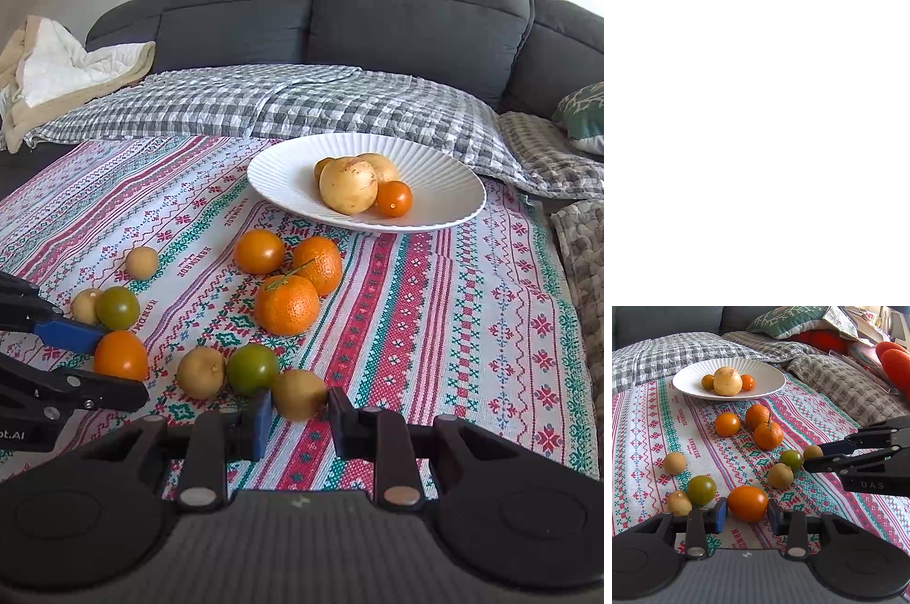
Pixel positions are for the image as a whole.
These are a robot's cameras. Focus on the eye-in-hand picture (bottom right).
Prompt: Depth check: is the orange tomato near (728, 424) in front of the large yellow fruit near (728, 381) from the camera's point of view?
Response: Yes.

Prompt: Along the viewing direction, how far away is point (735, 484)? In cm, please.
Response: 18.3 cm.

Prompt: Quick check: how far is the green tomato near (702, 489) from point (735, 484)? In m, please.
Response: 0.043 m.

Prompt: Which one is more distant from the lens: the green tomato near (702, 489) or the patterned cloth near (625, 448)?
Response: The patterned cloth.

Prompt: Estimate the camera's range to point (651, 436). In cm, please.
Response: 21.4 cm.

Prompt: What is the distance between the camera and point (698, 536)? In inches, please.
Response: 2.7 in.

